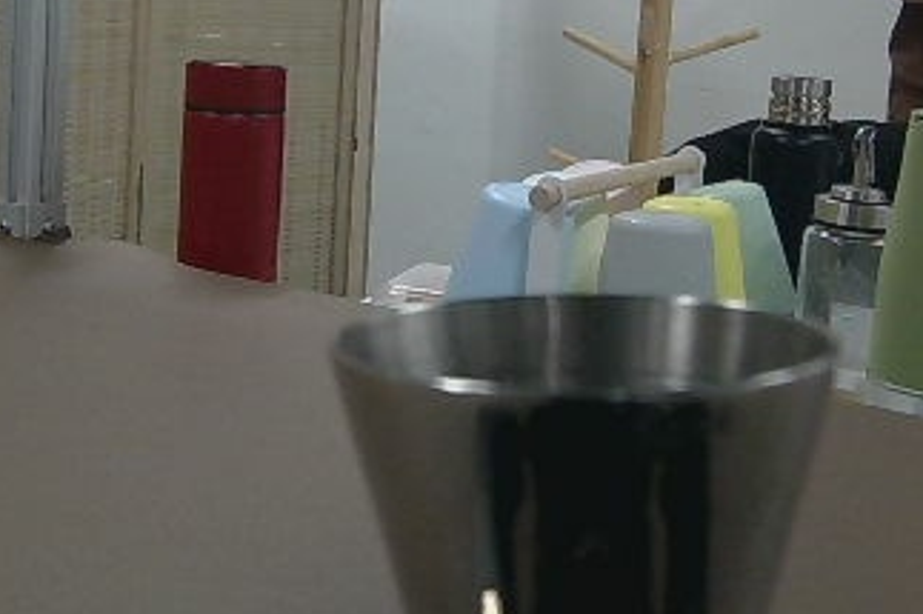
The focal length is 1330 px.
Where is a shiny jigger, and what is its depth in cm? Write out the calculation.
Location: (590, 461)
Endpoints: (387, 545), (781, 545)
Apparent size = 781 - 387 = 394 px
True size ≈ 5.7 cm
Depth = focal length × true size / apparent size = 1330 × 5.7 / 394 = 19.2 cm
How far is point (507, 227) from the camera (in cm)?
76.2
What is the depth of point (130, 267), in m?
0.79
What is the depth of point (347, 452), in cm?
50.5
